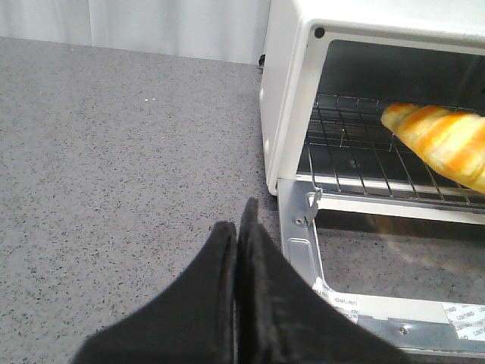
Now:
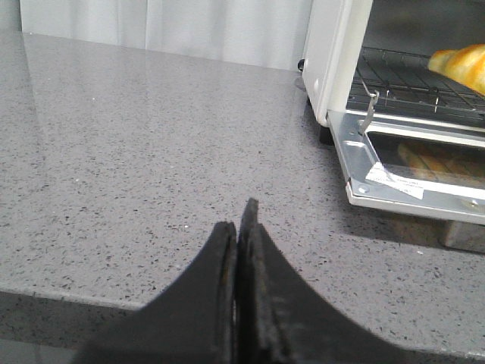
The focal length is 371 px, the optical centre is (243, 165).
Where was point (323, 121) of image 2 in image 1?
[272, 191]
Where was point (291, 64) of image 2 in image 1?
[252, 58]
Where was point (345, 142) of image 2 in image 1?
[290, 239]
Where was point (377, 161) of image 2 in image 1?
[319, 272]
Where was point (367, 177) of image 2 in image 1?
hidden
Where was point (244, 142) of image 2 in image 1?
[195, 211]
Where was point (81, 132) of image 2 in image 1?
[21, 222]
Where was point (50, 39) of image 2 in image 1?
out of view
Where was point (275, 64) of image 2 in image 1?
[235, 57]
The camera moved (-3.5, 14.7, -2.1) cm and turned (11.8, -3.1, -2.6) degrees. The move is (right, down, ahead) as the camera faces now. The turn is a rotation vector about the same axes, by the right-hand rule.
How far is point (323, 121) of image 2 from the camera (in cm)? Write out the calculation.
Same point in image 1: (272, 191)
Lens distortion: small
With the camera's turn undone = (272, 191) rotated by (-11.8, 3.1, 2.6) degrees = (291, 272)
Shift in y = 272 - 121 = 151 px
Pixels from centre = 272 - 165 = 107 px
Depth = (focal length * move down - pixels from centre * move ahead) / shift = (371 * 14.7 - 107 * (-2.1)) / 151 = (5453.7 - (-224.7)) / 151 = 5678.4 / 151 = 37.6 cm
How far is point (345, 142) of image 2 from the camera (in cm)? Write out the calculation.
Same point in image 1: (290, 239)
Lens distortion: small
With the camera's turn undone = (290, 239) rotated by (-11.8, 3.1, 2.6) degrees = (309, 327)
Shift in y = 327 - 142 = 185 px
Pixels from centre = 327 - 165 = 162 px
Depth = (focal length * move down - pixels from centre * move ahead) / shift = (371 * 14.7 - 162 * (-2.1)) / 185 = (5453.7 - (-340.2)) / 185 = 5793.9 / 185 = 31.3 cm
